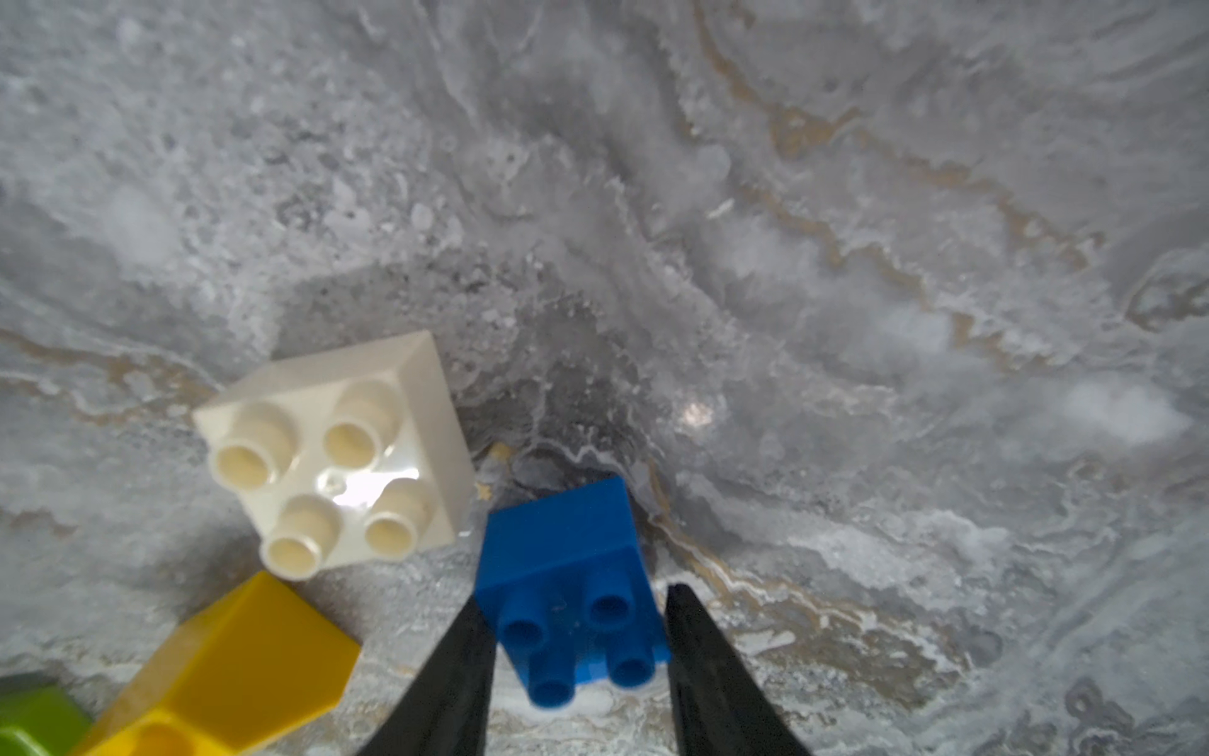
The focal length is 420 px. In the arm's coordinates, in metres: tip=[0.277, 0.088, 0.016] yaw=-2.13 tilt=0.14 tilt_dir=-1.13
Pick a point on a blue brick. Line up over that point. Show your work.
Blue brick: pixel (564, 596)
Going straight down, the gripper lands at: (589, 611)
Gap right in the image ≈ -0.006 m
Gap up in the image ≈ 0.015 m
Image right, in the arm's axes = (cos(yaw), sin(yaw)) = (cos(-2.13), sin(-2.13)) = (-0.531, -0.848)
Image up, in the arm's axes = (-sin(yaw), cos(yaw)) = (0.848, -0.531)
Move = gap right × image right + gap up × image up = -0.006 × (-0.531, -0.848) + 0.015 × (0.848, -0.531) = (0.016, -0.003) m
Goal = tip + move = (0.277, 0.088) + (0.016, -0.003) = (0.293, 0.085) m
Distance to move = √(0.016² + (-0.003)²) = 0.016 m
Lined up to begin with (within 0.02 m)? 0.016 < 0.02, so yes
